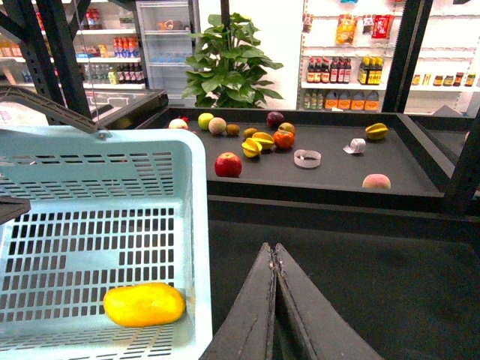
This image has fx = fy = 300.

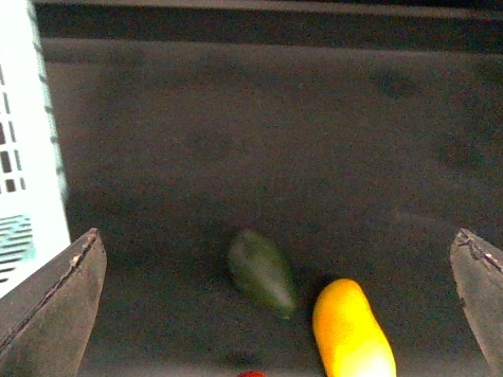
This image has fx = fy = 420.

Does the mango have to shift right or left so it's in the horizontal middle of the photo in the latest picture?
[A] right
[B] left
[B] left
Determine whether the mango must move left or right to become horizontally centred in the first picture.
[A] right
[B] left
[A] right
